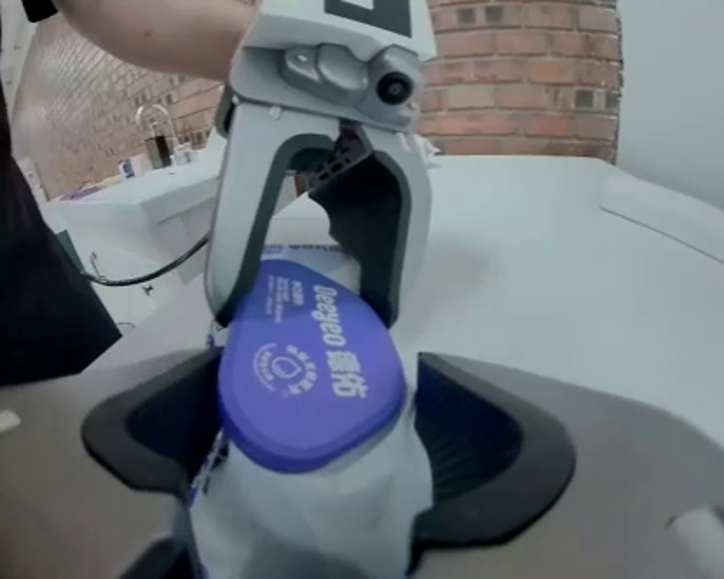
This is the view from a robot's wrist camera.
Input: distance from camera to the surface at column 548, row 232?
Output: 0.247 meters
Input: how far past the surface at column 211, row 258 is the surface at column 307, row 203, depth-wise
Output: 0.266 meters
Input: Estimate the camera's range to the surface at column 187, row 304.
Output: 0.190 meters
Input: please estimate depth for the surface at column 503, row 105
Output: 0.472 meters
